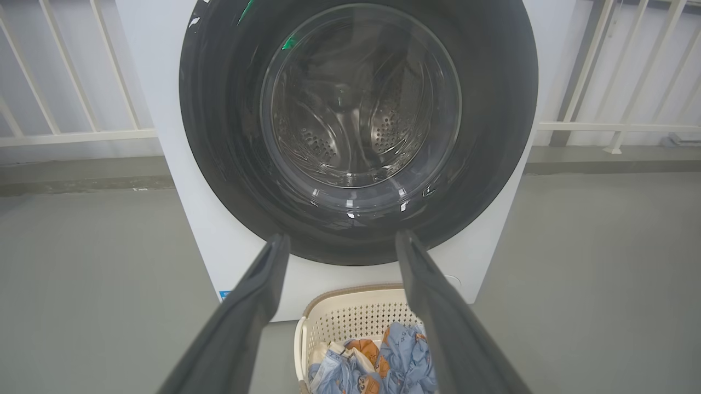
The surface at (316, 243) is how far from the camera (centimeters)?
46.2
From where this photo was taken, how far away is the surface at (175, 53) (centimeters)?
33.1
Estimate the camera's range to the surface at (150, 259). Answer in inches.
30.9
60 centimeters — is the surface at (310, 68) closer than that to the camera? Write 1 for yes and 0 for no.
1
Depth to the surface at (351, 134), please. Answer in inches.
18.1
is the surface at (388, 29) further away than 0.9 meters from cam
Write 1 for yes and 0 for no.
0
